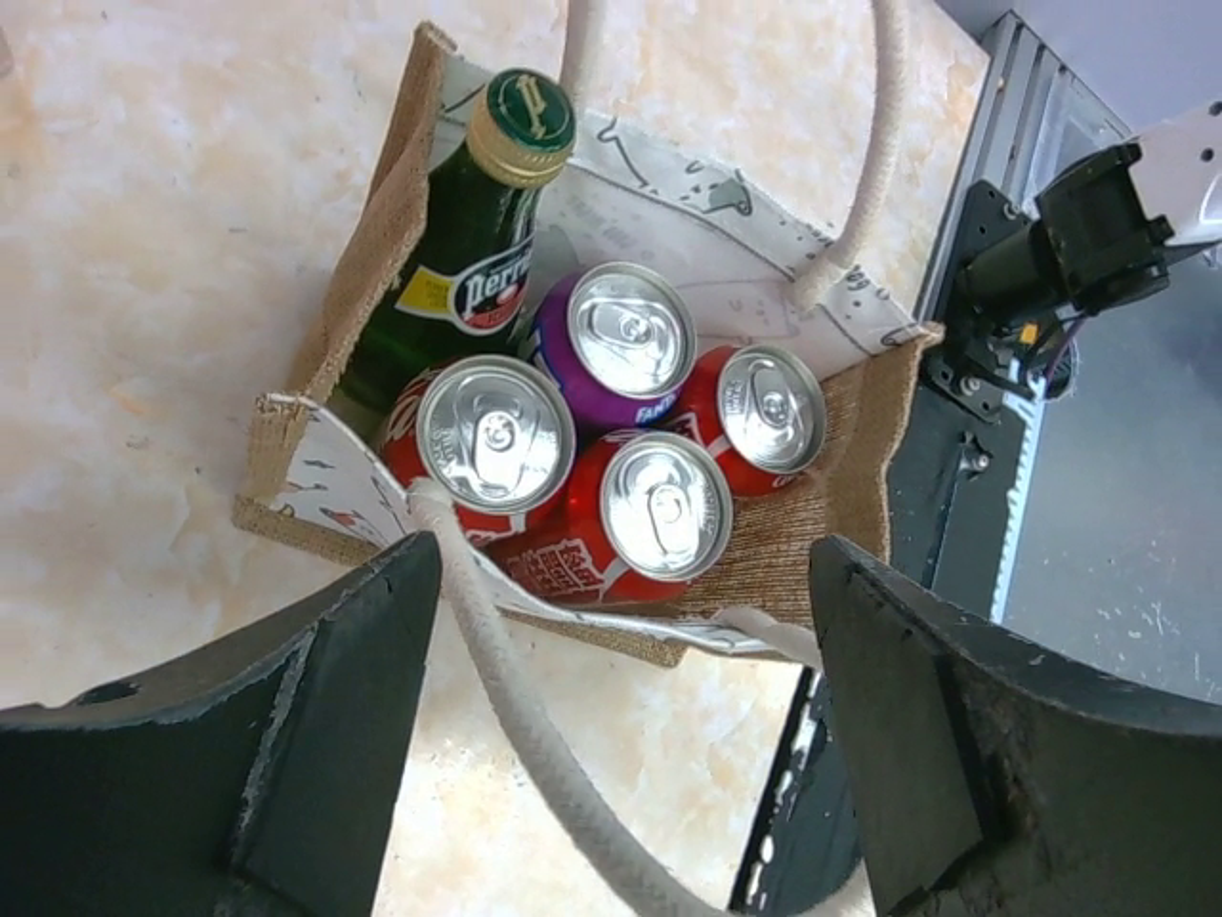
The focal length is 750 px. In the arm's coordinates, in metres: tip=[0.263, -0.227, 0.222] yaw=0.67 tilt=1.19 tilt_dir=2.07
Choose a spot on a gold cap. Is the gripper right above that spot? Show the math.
Gold cap: at (524, 123)
Where the gripper would land: (535, 591)
Gap right in the image ~ -0.020 m
Gap up in the image ~ 0.112 m
Image right, in the arm's axes = (cos(yaw), sin(yaw)) = (cos(0.67), sin(0.67)) = (0.784, 0.621)
Image up, in the arm's axes = (-sin(yaw), cos(yaw)) = (-0.621, 0.784)
Move = gap right * image right + gap up * image up = -0.020 * (0.784, 0.621) + 0.112 * (-0.621, 0.784) = (-0.085, 0.075) m
New position = tip + move = (0.263, -0.227) + (-0.085, 0.075) = (0.178, -0.152) m
Length of the move = sqrt((-0.085)**2 + 0.075**2) = 0.113 m
Lined up (within 0.02 m)? 0.113 >= 0.02, so no
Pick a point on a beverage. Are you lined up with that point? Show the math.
Beverage: at (642, 524)
Where the gripper would land: (535, 591)
Gap right in the image ~ 0.045 m
Gap up in the image ~ 0.028 m
Image right, in the arm's axes = (cos(yaw), sin(yaw)) = (cos(0.67), sin(0.67)) = (0.784, 0.621)
Image up, in the arm's axes = (-sin(yaw), cos(yaw)) = (-0.621, 0.784)
Move = gap right * image right + gap up * image up = 0.045 * (0.784, 0.621) + 0.028 * (-0.621, 0.784) = (0.018, 0.050) m
New position = tip + move = (0.263, -0.227) + (0.018, 0.050) = (0.281, -0.177) m
Length of the move = sqrt(0.018**2 + 0.050**2) = 0.053 m
Lined up (within 0.02 m)? 0.053 >= 0.02, so no
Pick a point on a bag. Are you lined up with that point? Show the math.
Bag: at (652, 205)
Where the gripper would land: (535, 591)
Gap right in the image ~ 0.041 m
Gap up in the image ~ 0.141 m
Image right, in the arm's axes = (cos(yaw), sin(yaw)) = (cos(0.67), sin(0.67)) = (0.784, 0.621)
Image up, in the arm's axes = (-sin(yaw), cos(yaw)) = (-0.621, 0.784)
Move = gap right * image right + gap up * image up = 0.041 * (0.784, 0.621) + 0.141 * (-0.621, 0.784) = (-0.055, 0.136) m
New position = tip + move = (0.263, -0.227) + (-0.055, 0.136) = (0.208, -0.091) m
Length of the move = sqrt((-0.055)**2 + 0.136**2) = 0.147 m
Lined up (within 0.02 m)? 0.147 >= 0.02, so no
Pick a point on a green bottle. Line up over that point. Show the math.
Green bottle: at (451, 304)
Where the gripper would land: (535, 591)
Gap right in the image ~ -0.027 m
Gap up in the image ~ 0.094 m
Image right, in the arm's axes = (cos(yaw), sin(yaw)) = (cos(0.67), sin(0.67)) = (0.784, 0.621)
Image up, in the arm's axes = (-sin(yaw), cos(yaw)) = (-0.621, 0.784)
Move = gap right * image right + gap up * image up = -0.027 * (0.784, 0.621) + 0.094 * (-0.621, 0.784) = (-0.080, 0.057) m
New position = tip + move = (0.263, -0.227) + (-0.080, 0.057) = (0.183, -0.170) m
Length of the move = sqrt((-0.080)**2 + 0.057**2) = 0.098 m
Lined up before the move (within 0.02 m)? 0.098 >= 0.02, so no
